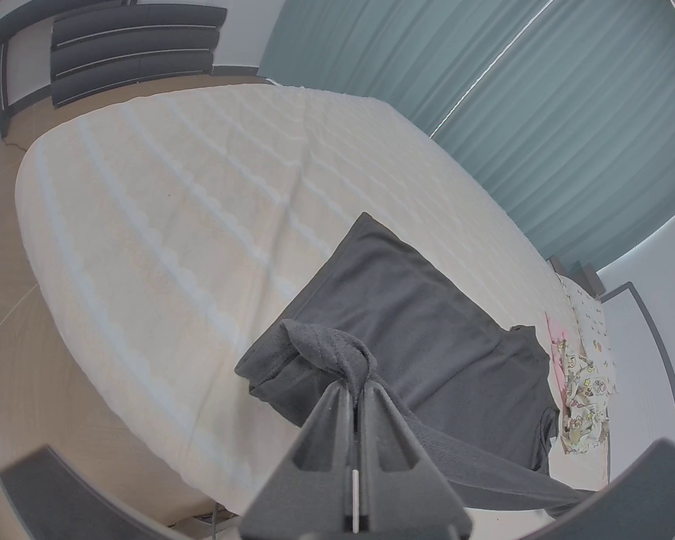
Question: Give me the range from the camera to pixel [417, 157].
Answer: 0.682 metres.

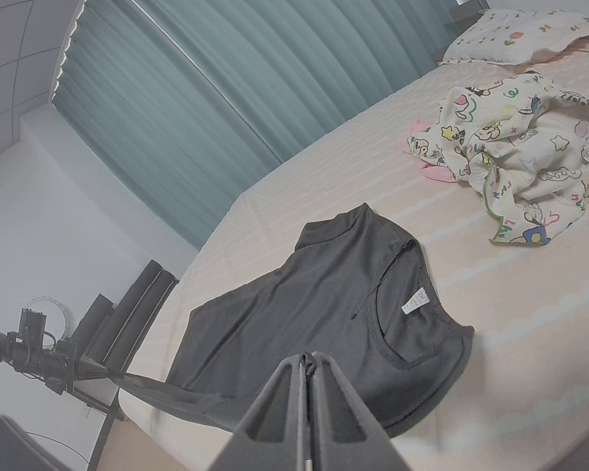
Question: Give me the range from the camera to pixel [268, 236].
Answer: 0.653 metres.

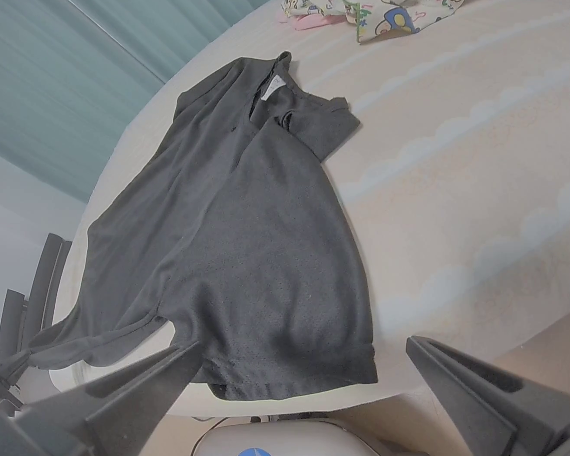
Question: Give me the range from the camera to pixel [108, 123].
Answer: 1.449 metres.

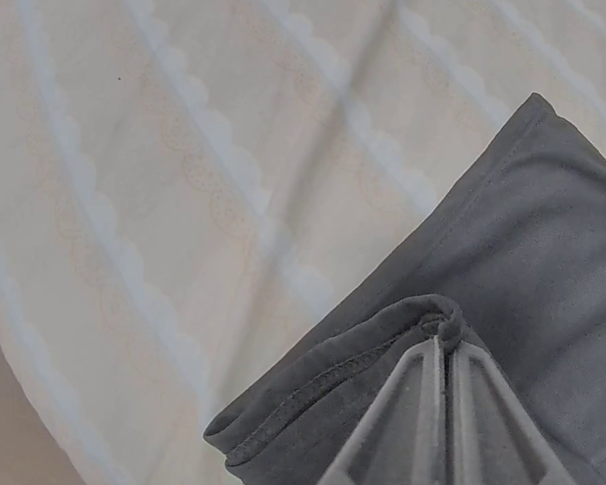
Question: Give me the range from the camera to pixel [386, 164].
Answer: 0.191 metres.

